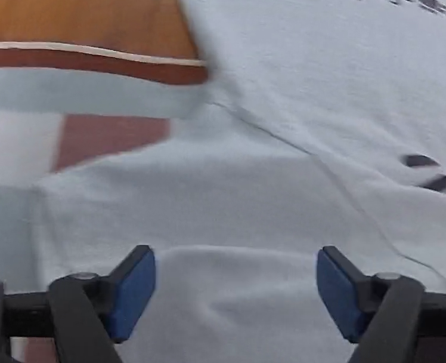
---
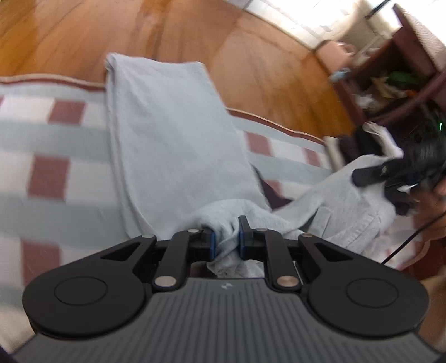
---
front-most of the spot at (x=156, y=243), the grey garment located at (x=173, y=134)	spot at (x=156, y=243)
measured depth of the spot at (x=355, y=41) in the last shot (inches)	46.5
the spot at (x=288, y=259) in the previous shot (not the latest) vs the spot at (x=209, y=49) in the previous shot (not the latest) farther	spot at (x=209, y=49) in the previous shot (not the latest)
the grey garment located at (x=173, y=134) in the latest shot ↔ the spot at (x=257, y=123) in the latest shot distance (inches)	8.9
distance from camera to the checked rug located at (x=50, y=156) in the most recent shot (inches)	8.6
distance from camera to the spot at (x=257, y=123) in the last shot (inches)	18.5
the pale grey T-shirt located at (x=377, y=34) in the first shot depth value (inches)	14.1
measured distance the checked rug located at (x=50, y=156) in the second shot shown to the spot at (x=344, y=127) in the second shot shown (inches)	42.6
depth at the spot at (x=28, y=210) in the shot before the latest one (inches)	10.1
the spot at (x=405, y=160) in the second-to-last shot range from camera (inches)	11.6
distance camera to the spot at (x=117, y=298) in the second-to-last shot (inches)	4.0
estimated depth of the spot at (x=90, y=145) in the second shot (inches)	10.3
